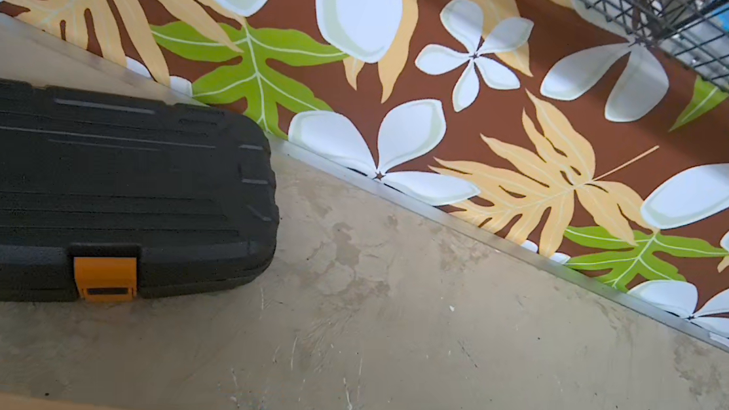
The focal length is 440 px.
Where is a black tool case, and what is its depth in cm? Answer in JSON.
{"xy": [33, 194], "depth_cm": 26.9}
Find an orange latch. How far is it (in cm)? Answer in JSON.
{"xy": [103, 276], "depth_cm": 28.5}
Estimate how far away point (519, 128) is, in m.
0.436
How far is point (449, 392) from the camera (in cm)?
39.8
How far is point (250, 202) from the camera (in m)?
0.327
